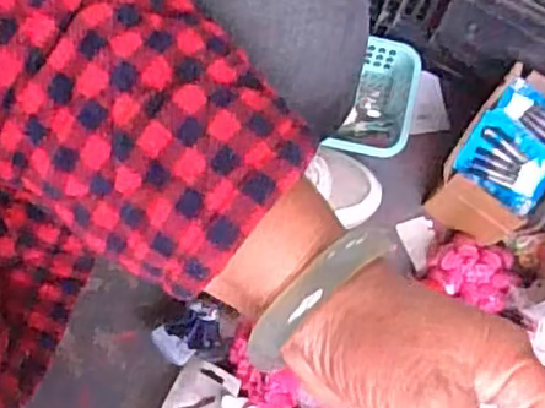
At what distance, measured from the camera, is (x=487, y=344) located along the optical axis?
27.9 centimetres

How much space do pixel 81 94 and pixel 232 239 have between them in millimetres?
80

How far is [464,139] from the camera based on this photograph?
0.726 meters

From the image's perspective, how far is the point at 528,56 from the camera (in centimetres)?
76.5

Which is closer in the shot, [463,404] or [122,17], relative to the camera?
[463,404]

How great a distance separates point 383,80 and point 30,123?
2.012 ft

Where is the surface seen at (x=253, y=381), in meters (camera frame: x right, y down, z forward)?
(-0.018, 0.165, 0.710)

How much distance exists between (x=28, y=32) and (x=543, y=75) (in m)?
0.581

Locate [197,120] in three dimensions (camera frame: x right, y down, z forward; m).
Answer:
(-0.029, -0.031, 0.286)

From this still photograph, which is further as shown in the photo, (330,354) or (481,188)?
(481,188)

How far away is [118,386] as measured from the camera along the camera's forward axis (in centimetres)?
76.4

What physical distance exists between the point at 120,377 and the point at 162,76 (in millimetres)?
535

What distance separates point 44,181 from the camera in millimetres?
304

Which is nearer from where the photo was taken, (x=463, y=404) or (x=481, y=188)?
(x=463, y=404)

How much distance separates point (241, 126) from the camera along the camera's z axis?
288 mm

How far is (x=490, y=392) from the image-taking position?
277 millimetres

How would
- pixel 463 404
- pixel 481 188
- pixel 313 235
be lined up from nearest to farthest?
pixel 463 404
pixel 313 235
pixel 481 188

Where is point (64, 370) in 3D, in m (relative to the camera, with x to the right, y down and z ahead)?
(-0.211, 0.169, 0.765)

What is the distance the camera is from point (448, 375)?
26.2 centimetres

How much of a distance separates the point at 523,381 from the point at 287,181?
0.109 m

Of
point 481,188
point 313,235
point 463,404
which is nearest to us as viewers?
point 463,404

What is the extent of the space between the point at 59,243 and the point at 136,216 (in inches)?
5.55

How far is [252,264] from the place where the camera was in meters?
0.289
